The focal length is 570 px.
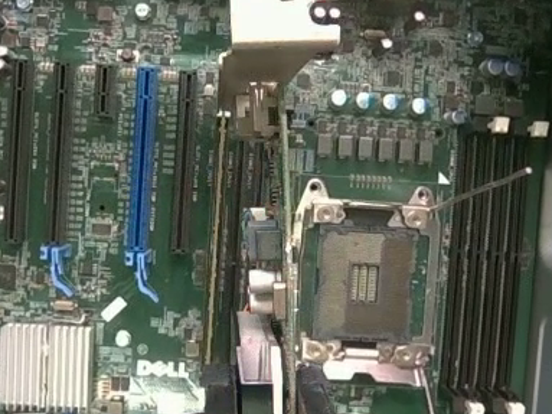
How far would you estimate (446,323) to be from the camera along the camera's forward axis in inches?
11.75

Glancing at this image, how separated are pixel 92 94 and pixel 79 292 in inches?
3.89

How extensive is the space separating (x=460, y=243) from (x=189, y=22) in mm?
178

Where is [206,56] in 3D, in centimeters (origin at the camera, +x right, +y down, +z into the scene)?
(-3.5, -7.6, 28.4)

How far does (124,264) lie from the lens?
281mm

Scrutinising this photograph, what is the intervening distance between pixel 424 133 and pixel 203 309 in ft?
0.472

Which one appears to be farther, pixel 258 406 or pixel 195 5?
pixel 195 5

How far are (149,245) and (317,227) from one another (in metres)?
0.086

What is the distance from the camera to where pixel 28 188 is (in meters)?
0.274

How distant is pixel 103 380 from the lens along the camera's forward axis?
0.281m

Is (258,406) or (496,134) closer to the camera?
(258,406)

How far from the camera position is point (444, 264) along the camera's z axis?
0.986ft

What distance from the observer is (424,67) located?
0.972 ft

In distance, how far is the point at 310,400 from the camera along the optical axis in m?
0.126

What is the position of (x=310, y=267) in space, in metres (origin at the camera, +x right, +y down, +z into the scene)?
(0.017, 0.031, 0.291)

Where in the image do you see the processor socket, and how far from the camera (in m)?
(362, 279), 0.294 m

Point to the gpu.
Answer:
(242,215)

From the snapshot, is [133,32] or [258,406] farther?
[133,32]

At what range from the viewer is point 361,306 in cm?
29.3
